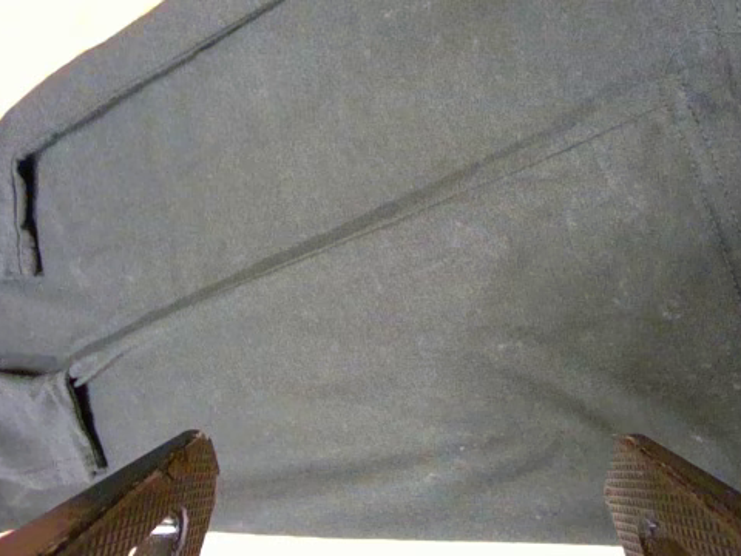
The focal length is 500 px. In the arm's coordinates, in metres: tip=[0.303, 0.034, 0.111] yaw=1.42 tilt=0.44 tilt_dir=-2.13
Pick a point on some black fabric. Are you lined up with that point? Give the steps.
Black fabric: at (434, 229)
Where the gripper would land: (530, 293)
Offset right in the image ≈ -0.043 m
Offset up in the image ≈ 0.023 m
Image right, in the arm's axes = (cos(yaw), sin(yaw)) = (cos(1.42), sin(1.42)) = (0.150, 0.989)
Image up, in the arm's axes = (-sin(yaw), cos(yaw)) = (-0.989, 0.150)
Move = offset right * image right + offset up * image up = -0.043 * (0.150, 0.989) + 0.023 * (-0.989, 0.150) = (-0.029, -0.039) m
Target = tip + move = (0.303, 0.034) + (-0.029, -0.039) = (0.274, -0.005) m
Distance to move = sqrt((-0.029)^2 + (-0.039)^2) = 0.049 m
Lined up (within 0.02 m)? 0.049 >= 0.02, so no
